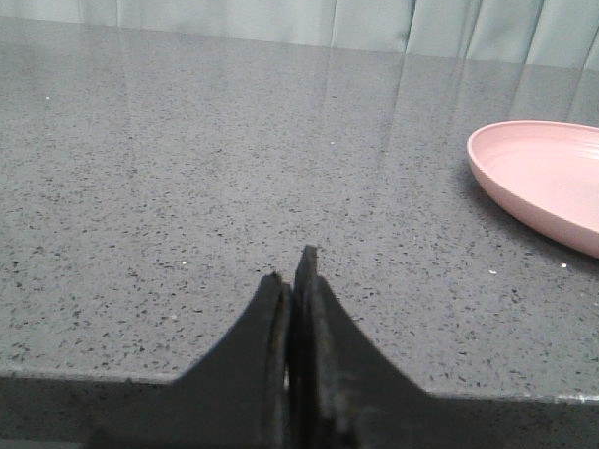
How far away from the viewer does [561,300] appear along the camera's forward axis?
0.241m

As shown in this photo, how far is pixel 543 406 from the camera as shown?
188 millimetres

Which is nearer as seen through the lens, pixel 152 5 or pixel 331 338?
pixel 331 338

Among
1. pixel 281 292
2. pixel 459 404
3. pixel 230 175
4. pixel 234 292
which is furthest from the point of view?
pixel 230 175

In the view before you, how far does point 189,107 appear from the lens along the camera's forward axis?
446mm

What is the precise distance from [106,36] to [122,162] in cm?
43.1

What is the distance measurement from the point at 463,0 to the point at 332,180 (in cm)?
53.2

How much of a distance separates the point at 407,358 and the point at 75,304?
141mm

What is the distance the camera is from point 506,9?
28.42 inches

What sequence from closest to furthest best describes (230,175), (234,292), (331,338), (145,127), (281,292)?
(331,338) → (281,292) → (234,292) → (230,175) → (145,127)

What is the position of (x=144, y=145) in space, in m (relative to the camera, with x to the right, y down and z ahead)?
(-0.115, -0.059, 0.359)

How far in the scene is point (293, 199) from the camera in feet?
1.006

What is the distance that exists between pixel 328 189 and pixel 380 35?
50.7 centimetres

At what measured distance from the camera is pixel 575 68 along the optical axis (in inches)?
29.91

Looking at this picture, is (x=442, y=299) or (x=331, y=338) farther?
(x=442, y=299)

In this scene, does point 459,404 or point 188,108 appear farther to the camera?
point 188,108

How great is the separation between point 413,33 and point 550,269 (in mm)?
572

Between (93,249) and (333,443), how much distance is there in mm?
209

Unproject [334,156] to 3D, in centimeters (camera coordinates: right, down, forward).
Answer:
(2.7, -5.3, 37.3)

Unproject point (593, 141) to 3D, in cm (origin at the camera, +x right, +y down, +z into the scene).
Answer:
(23.8, -6.7, 39.3)

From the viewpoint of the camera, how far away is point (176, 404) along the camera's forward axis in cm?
6.5

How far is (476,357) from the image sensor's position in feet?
0.666

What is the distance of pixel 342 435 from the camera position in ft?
0.204
